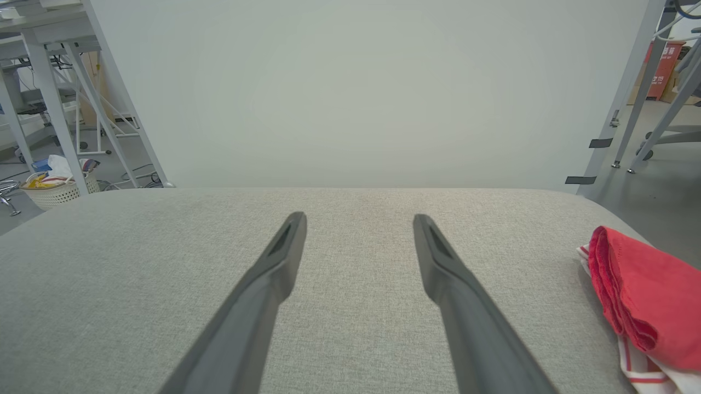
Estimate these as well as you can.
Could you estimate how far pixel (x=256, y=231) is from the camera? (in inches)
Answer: 15.3 inches
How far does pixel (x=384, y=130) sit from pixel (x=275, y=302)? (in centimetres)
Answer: 61.1 centimetres
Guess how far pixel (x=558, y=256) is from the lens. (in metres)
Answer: 0.316 metres
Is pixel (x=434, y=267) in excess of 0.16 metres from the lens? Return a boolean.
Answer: false
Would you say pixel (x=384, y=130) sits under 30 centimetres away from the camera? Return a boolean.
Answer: false
